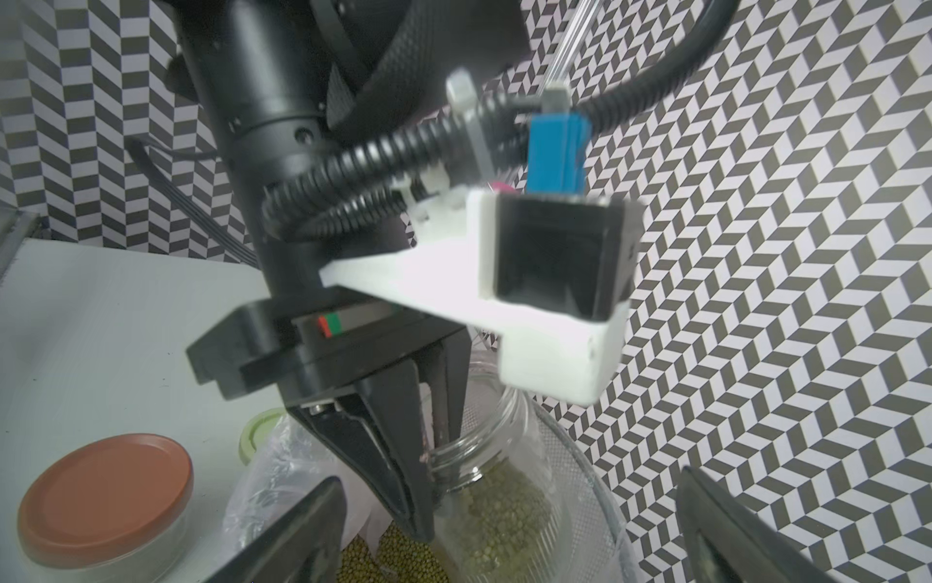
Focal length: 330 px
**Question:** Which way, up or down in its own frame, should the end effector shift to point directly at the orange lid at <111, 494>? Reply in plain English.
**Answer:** To aim directly at the orange lid at <111, 494>, the end effector must shift, in its own frame, down.

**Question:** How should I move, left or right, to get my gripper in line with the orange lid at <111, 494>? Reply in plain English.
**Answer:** To center on the orange lid at <111, 494>, the arm must translate left.

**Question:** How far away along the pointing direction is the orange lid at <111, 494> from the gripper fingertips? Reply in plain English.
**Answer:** The gripper's remaining advance to be level with the orange lid at <111, 494> is 0.096 m.

